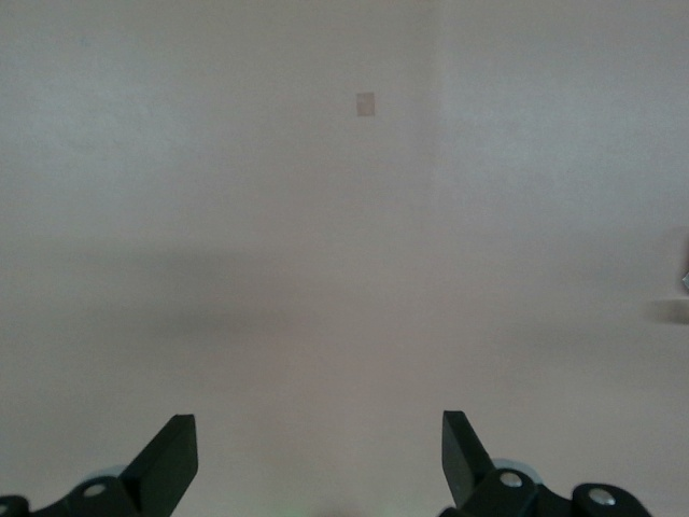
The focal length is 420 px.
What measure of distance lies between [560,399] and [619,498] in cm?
60.9

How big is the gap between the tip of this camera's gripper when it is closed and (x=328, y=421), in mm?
500

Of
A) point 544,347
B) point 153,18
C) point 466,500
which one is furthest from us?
point 544,347

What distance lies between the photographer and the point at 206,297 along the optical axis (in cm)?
59.8

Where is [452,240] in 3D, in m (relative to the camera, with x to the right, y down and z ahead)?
(0.146, -0.031, 0.582)

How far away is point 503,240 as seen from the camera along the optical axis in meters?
0.582

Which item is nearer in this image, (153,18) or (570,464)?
(153,18)

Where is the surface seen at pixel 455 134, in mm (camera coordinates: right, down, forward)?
(144, -173, 556)

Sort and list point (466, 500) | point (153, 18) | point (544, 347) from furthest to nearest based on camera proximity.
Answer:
point (544, 347), point (153, 18), point (466, 500)

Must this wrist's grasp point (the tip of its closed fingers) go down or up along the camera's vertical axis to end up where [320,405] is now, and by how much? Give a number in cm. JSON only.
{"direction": "down", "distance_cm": 15.2}

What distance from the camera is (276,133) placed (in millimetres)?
557

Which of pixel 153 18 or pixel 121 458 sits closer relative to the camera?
pixel 153 18

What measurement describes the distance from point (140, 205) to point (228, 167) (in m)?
0.135

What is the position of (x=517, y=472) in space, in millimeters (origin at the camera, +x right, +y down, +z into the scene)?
(45, 56, 110)

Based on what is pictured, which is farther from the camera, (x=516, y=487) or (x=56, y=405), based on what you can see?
(x=56, y=405)

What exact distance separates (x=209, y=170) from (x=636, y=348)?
0.665 m

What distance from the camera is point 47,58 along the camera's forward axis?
1.776 feet

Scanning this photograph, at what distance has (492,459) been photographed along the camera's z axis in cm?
64.1

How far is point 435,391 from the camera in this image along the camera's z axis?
622mm

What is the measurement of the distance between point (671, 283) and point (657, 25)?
34.5cm

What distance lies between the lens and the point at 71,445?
64.0 cm

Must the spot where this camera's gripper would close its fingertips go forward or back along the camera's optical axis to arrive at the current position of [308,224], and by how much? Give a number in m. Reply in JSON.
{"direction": "forward", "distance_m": 0.415}

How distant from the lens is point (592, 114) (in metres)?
0.551

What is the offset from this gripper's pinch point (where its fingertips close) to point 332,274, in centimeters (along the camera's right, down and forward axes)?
(-1.2, -4.7, 42.7)

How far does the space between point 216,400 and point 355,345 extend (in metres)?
0.227

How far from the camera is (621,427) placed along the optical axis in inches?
24.85

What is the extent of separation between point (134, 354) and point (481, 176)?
0.562 meters
